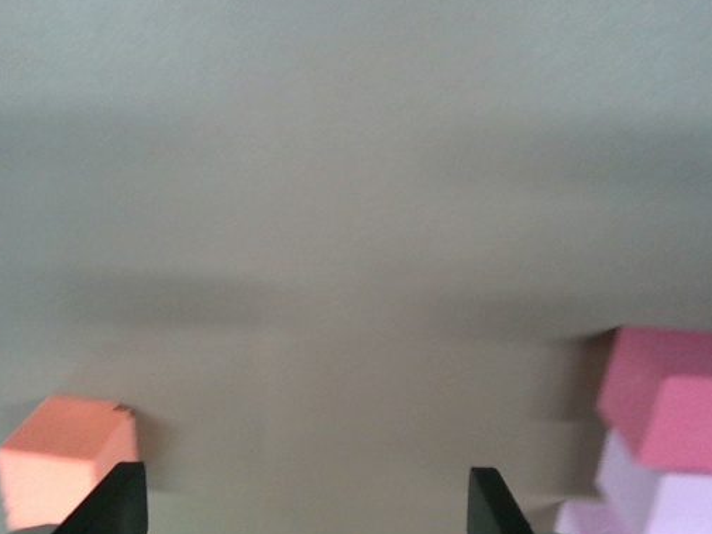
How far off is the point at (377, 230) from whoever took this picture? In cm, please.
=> Roughly 32.0 cm from the viewpoint.
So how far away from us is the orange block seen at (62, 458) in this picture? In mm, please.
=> It's about 316 mm away.
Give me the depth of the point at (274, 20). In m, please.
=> It's 0.283 m away.
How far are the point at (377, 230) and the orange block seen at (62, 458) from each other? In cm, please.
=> Just about 23.2 cm.
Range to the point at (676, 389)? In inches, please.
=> Close to 11.2 in.
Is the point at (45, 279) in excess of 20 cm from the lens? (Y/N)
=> Y
